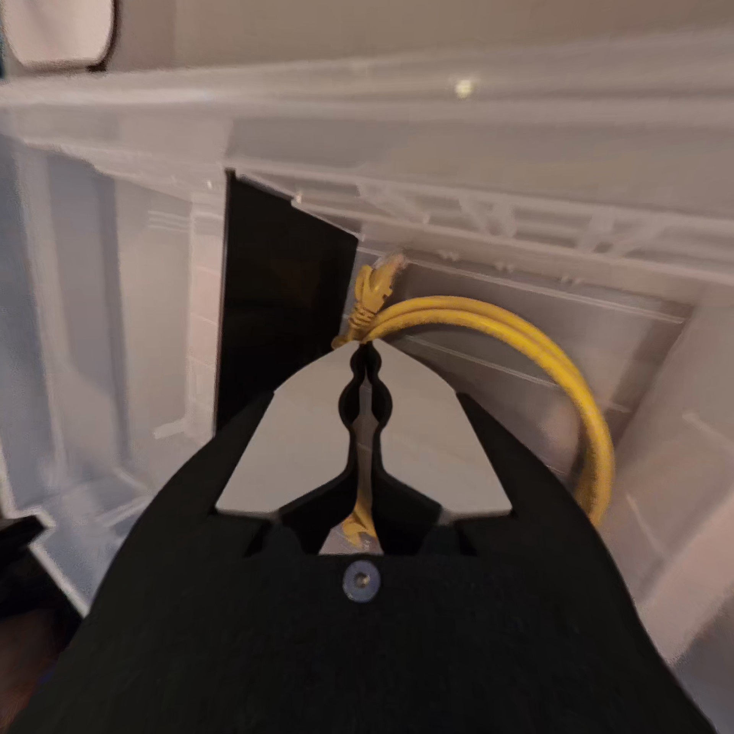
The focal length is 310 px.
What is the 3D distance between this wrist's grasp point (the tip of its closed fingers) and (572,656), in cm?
11.6

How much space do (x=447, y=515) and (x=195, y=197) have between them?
0.208 metres

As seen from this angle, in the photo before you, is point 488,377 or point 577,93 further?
point 488,377

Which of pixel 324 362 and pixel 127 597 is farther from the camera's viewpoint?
pixel 324 362

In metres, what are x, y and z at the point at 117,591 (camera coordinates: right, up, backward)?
(-0.041, -0.037, -0.051)

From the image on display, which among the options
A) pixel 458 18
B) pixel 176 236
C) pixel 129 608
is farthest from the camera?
pixel 176 236

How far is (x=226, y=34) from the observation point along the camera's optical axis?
16.5cm

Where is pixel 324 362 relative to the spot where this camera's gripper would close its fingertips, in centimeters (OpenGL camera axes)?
(-1.4, -0.8, 3.4)

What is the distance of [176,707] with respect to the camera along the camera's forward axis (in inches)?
1.48

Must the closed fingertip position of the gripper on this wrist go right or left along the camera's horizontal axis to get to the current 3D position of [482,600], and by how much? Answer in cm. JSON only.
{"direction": "right", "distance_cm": 1.9}

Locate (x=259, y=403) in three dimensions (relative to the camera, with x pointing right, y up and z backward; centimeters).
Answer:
(-3.2, -1.1, -9.1)

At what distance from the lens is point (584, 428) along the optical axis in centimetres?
12.3

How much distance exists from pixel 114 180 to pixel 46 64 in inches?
8.01

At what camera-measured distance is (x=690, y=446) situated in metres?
0.091

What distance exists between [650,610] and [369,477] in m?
0.119

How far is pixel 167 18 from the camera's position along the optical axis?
0.597ft

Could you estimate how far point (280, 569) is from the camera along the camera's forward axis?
50mm

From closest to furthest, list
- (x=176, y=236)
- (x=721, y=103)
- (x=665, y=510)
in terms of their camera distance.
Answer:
(x=721, y=103) < (x=665, y=510) < (x=176, y=236)

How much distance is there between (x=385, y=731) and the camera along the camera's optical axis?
36 mm

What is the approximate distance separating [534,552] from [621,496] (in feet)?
0.274

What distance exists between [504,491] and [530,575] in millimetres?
17

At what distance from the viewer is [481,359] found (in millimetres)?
136

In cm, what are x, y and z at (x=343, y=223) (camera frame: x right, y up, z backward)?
(-0.9, 5.6, -12.0)

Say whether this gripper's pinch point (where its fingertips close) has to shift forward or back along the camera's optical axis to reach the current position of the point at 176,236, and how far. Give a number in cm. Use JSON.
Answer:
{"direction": "forward", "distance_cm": 7.2}

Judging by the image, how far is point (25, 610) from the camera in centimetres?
65.8

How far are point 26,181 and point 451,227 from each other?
0.595ft

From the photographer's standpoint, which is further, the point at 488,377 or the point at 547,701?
the point at 488,377
